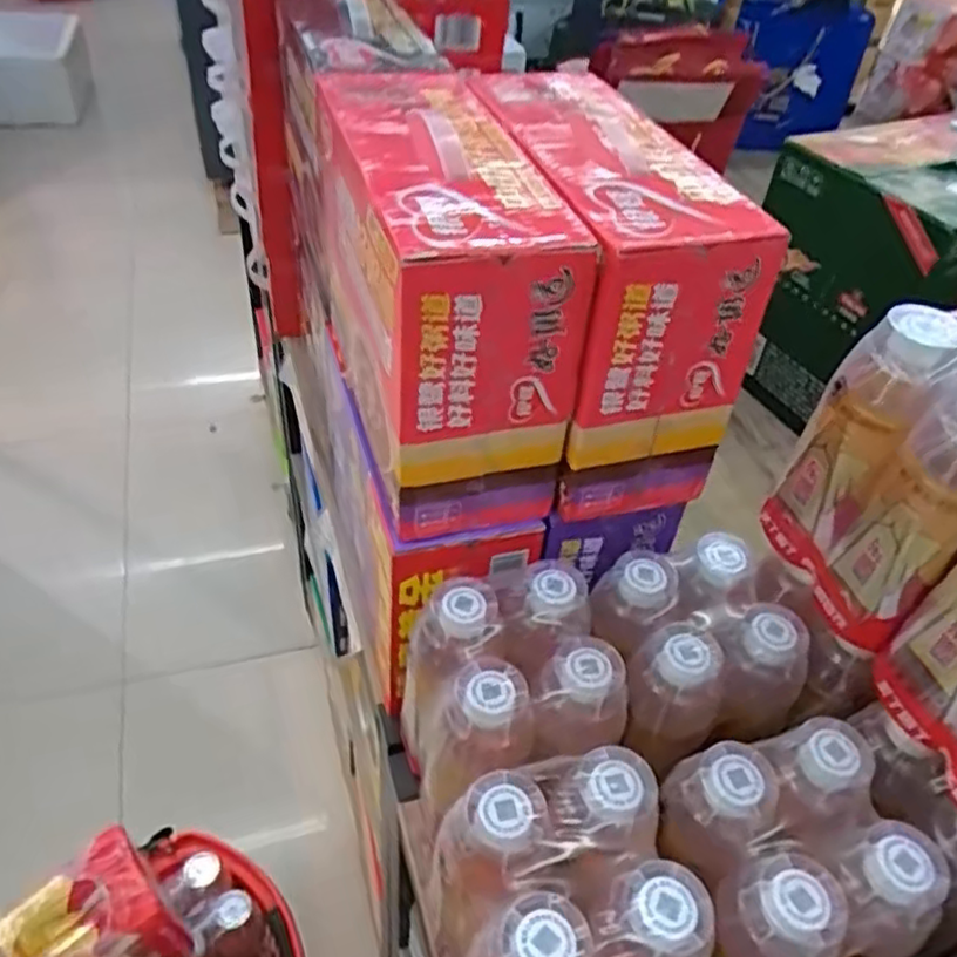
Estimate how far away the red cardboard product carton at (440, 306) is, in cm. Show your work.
Edges: (442, 72), (484, 475)
Real size: about 27.7 cm
Size in the image = sqrt((484 - 442)^2 + (475 - 72)^2) = 405 px
Focal length: about 800 px
Distance = focal length * real size / size in the image = 800 * 27.7 / 405 = 54.7 cm
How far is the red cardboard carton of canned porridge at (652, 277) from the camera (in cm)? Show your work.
Edges: (591, 73), (690, 451)
Real size: about 27.1 cm
Size in the image = sqrt((690 - 591)^2 + (451 - 73)^2) = 391 px
Distance = focal length * real size / size in the image = 800 * 27.1 / 391 = 55.4 cm
